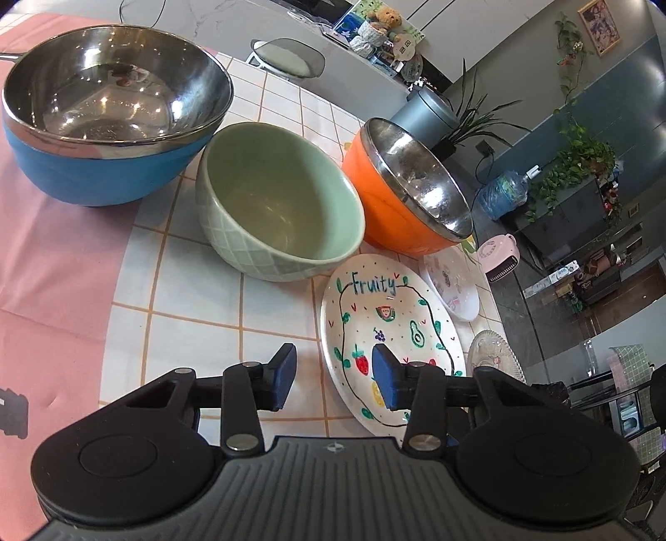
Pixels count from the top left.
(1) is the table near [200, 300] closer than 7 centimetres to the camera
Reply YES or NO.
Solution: NO
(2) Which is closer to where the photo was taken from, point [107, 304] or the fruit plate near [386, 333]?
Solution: point [107, 304]
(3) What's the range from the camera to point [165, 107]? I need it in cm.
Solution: ~14.6 centimetres
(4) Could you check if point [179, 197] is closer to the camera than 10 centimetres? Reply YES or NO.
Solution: NO
